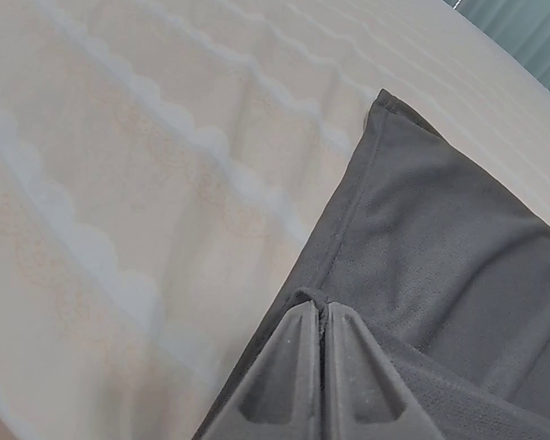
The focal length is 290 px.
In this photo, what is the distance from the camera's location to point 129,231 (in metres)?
0.123

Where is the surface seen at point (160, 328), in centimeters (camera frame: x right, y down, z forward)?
(-4.5, 4.3, 11.2)

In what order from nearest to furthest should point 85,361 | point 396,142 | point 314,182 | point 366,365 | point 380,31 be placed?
point 366,365 < point 85,361 < point 314,182 < point 396,142 < point 380,31

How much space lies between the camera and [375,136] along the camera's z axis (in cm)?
19.6

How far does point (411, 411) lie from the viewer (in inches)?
2.13

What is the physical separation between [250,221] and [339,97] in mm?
138

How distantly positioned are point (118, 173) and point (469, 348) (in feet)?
0.681

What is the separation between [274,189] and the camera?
157mm

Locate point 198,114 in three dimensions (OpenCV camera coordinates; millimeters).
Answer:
(-46, -60, 162)

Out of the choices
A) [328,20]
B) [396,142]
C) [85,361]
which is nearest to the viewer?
[85,361]

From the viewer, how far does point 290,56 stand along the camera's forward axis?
22.5 cm

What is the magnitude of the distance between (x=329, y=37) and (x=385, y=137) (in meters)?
0.156

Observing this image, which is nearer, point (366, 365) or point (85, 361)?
point (366, 365)

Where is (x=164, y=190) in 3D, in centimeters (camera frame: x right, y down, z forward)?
(-5.2, -1.3, 13.6)

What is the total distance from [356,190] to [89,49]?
0.196m

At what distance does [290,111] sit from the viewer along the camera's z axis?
0.620ft

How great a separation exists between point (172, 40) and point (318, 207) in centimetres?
16.4

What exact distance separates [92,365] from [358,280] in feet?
0.394

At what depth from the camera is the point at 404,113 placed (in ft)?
0.719

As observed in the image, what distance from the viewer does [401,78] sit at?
0.909ft

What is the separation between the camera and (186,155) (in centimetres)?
14.8

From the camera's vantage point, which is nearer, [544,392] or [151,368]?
[151,368]

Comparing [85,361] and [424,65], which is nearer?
[85,361]
